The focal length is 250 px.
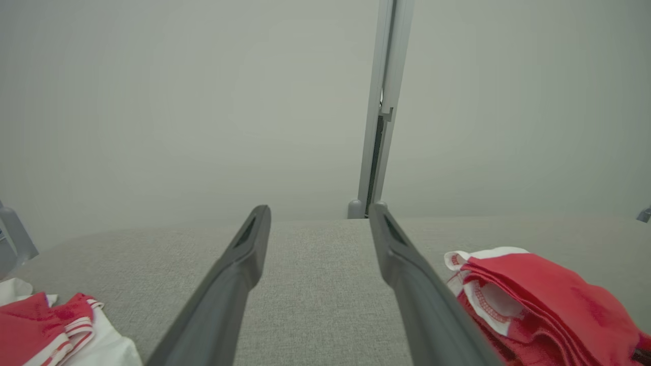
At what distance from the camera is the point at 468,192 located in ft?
2.476

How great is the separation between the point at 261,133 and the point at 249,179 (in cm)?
13.3

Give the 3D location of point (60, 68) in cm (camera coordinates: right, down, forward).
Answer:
(-58.2, -28.1, 50.5)

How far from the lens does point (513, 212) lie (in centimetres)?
79.8

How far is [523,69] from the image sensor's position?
0.601 m

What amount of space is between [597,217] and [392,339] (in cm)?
55.4

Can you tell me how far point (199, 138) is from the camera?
0.615 metres

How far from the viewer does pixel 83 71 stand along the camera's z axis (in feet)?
1.691

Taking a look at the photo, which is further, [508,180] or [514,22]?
[508,180]

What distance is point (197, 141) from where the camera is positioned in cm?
61.6

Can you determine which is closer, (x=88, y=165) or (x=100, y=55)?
(x=100, y=55)

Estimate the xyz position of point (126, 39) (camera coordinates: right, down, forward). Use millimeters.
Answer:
(-423, -332, 502)

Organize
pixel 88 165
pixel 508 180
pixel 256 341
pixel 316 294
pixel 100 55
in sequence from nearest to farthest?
pixel 256 341
pixel 316 294
pixel 100 55
pixel 88 165
pixel 508 180

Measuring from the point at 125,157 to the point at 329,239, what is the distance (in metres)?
0.593

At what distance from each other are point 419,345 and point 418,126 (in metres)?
0.668

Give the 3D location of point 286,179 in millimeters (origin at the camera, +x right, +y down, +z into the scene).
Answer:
(-109, -45, 690)

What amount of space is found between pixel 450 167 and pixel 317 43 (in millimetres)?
488

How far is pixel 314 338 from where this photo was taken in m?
0.212

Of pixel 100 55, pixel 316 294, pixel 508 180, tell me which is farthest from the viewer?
pixel 508 180

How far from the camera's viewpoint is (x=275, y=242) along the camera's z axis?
13.59 inches

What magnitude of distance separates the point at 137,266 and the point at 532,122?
926 millimetres

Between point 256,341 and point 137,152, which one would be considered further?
point 137,152

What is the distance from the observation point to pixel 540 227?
408mm
